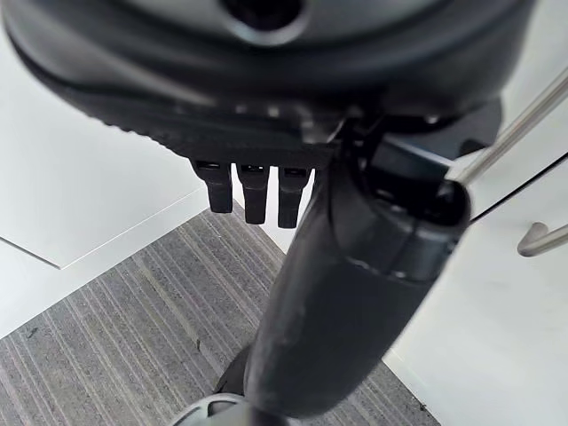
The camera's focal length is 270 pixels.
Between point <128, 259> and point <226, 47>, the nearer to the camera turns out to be point <226, 47>.
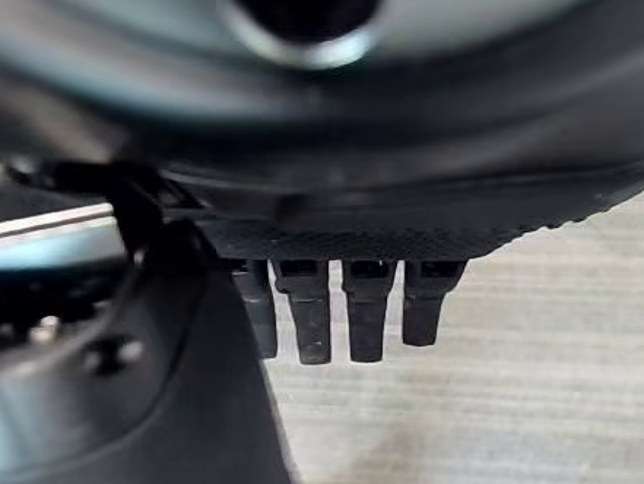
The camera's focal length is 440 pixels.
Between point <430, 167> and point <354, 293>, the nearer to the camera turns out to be point <430, 167>.
